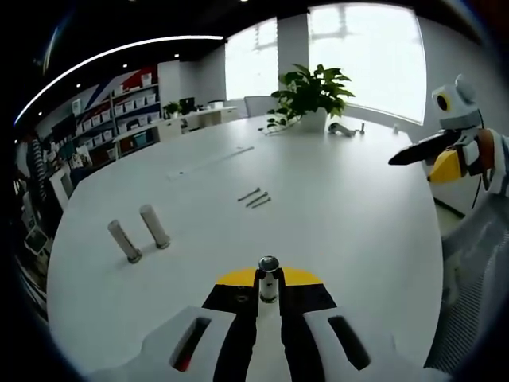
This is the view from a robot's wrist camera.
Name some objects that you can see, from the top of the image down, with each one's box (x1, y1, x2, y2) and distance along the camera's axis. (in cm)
green potted plant: [267, 64, 355, 131], 69.0 cm
white storage bin: [142, 73, 152, 87], 294.8 cm
gray chair: [244, 96, 278, 117], 153.9 cm
white storage bin: [135, 96, 145, 108], 317.1 cm
green potted plant: [163, 102, 181, 119], 252.8 cm

